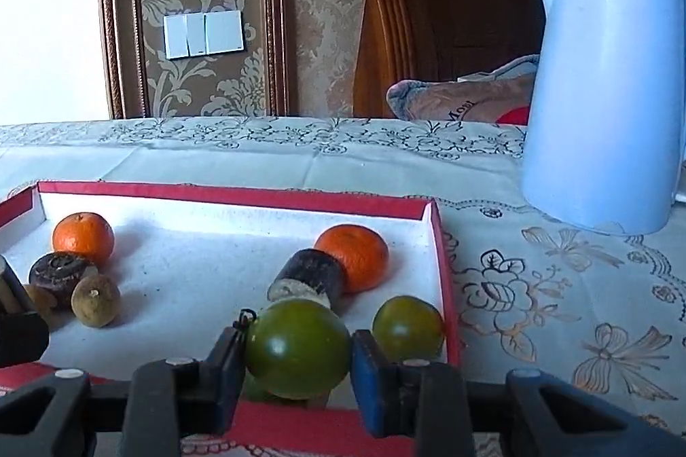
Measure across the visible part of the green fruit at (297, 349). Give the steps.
Physical size ≈ 2.8 cm
Edges: (297, 299), (297, 398)
Apparent size = 398 - 299 = 99 px
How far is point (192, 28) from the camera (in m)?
0.978
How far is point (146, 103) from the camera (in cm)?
97.9
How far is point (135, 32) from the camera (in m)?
0.912
